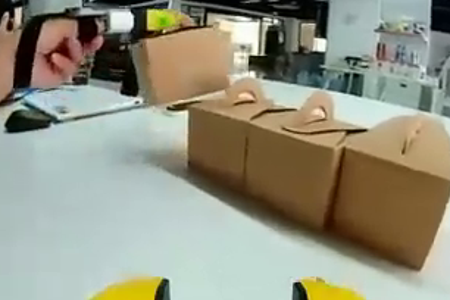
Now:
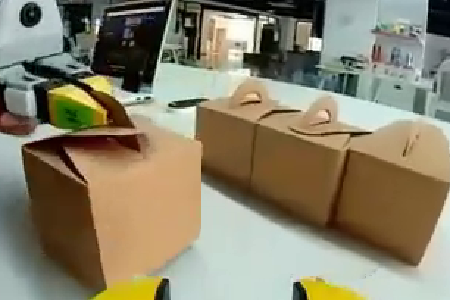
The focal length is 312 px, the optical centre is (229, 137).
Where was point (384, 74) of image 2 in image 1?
[389, 72]
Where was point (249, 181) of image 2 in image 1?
[242, 183]
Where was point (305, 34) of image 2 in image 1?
[309, 35]
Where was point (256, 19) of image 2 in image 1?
[260, 22]
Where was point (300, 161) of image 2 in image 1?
[294, 160]
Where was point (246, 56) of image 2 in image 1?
[251, 59]
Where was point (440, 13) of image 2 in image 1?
[444, 10]
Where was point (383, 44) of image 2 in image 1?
[387, 43]
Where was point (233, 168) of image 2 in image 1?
[226, 169]
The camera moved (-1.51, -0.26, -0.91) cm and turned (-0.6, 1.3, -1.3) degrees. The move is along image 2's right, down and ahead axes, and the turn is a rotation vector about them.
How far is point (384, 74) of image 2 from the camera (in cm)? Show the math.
In image 1: (389, 72)
Lens distortion: too large to triangulate
Depth ≈ 316.7 cm
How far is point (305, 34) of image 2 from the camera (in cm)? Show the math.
In image 1: (309, 35)
Lens distortion: too large to triangulate
Depth ≈ 502.4 cm
